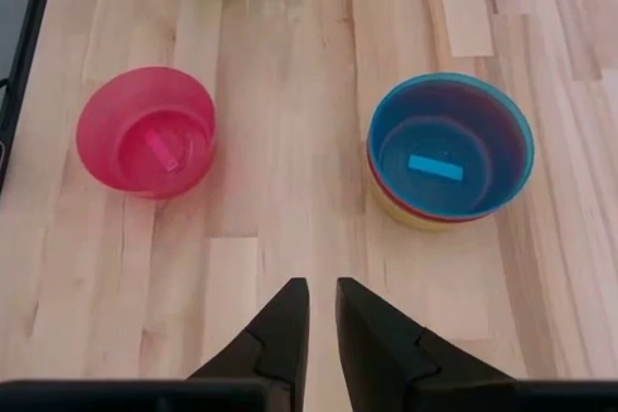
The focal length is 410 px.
1. Sliding the blue bowl at (450, 148) straight sideways out of the frame, which way is the shorter trip, left or right?
right
2. To put the magenta-pink bowl at (146, 130) dead centre, is aiming the camera a bit more to the right the correct fix?
no
